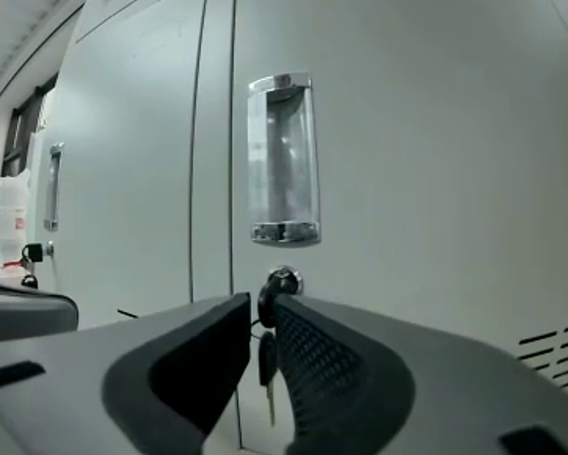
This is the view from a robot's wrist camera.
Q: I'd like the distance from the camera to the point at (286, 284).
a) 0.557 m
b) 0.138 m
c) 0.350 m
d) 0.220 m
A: b
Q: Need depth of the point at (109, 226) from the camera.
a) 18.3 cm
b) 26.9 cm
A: a
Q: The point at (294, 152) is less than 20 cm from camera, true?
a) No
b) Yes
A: b
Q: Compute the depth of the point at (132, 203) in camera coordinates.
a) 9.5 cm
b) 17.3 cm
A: b
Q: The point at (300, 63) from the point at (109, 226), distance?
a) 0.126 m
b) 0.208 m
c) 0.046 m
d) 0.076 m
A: b
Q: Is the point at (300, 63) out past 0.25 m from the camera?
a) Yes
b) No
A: b
